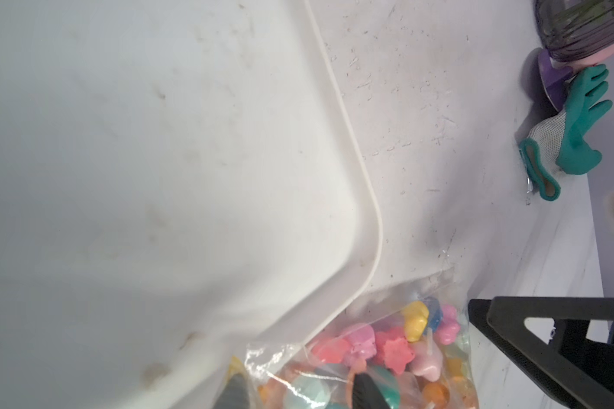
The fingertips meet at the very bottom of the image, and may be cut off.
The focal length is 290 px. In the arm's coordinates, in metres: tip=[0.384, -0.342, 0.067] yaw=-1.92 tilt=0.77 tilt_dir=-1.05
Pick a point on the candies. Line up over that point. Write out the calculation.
Candies: at (391, 350)
Where the gripper would land: (258, 356)
Offset right in the picture ≈ 0.070 m
Offset up in the picture ≈ -0.006 m, ignoring height (the point only appears above the landing spot because of the viewpoint)
Picture right, in the arm's axes = (cos(yaw), sin(yaw)) = (cos(-1.92), sin(-1.92)) = (-0.342, -0.940)
Picture up, in the arm's axes = (-sin(yaw), cos(yaw)) = (0.940, -0.342)
Move = offset right · picture right + offset up · picture up = 0.070 · (-0.342, -0.940) + (-0.006) · (0.940, -0.342) = (-0.030, -0.064) m
New position = tip + move = (0.384, -0.342) + (-0.030, -0.064) = (0.354, -0.406) m
Distance to move = √((-0.030)² + (-0.064)²) = 0.071 m
Lined up already (within 0.02 m)? 0.071 ≥ 0.02, so no
